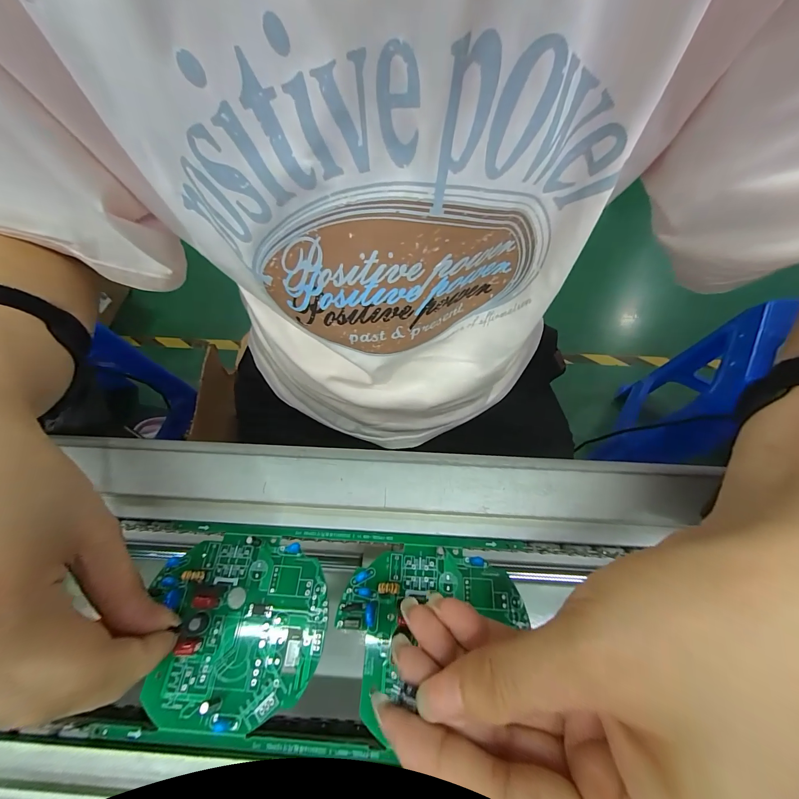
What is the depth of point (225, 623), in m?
0.170
